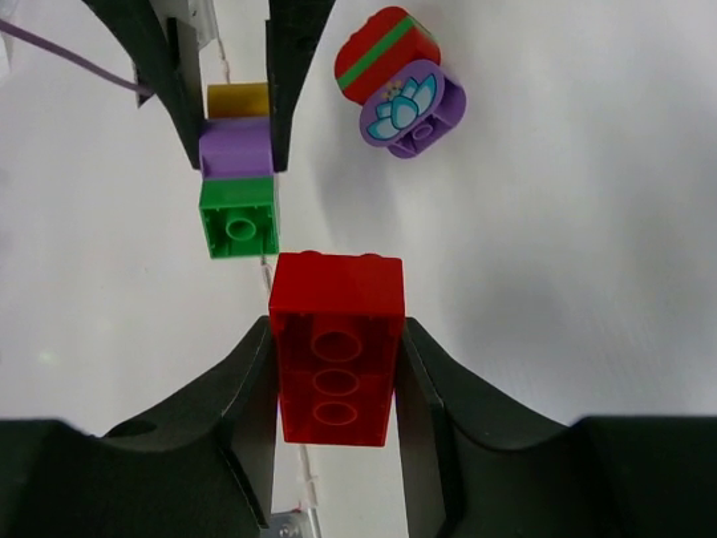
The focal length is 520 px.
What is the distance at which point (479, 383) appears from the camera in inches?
3.84

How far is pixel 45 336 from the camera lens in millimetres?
624

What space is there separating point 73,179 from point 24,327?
0.684 ft

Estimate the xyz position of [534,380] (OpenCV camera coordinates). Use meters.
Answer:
(0.096, 0.061, 0.289)

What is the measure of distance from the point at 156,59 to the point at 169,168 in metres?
0.33

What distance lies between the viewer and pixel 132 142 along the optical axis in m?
0.54

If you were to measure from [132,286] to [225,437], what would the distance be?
49.1 centimetres

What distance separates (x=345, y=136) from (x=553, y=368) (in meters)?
0.21

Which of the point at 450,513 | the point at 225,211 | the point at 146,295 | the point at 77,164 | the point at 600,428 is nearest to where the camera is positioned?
the point at 600,428

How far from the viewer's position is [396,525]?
0.33 metres

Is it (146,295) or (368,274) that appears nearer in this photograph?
(368,274)

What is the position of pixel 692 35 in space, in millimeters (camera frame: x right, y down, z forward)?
(165, -116, 256)

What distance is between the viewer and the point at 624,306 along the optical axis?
26.6 centimetres

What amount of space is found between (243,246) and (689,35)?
24.2 cm

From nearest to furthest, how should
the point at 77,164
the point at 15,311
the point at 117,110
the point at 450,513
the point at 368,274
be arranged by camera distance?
the point at 450,513 < the point at 368,274 < the point at 117,110 < the point at 77,164 < the point at 15,311

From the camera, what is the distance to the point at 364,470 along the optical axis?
0.35m

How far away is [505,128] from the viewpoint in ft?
1.01

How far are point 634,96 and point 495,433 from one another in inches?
10.21

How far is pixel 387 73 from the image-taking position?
327 millimetres

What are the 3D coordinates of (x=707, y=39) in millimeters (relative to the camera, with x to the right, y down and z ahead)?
(170, -112, 253)

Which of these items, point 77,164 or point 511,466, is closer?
point 511,466

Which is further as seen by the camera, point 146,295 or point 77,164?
point 77,164

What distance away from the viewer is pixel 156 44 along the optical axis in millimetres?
179
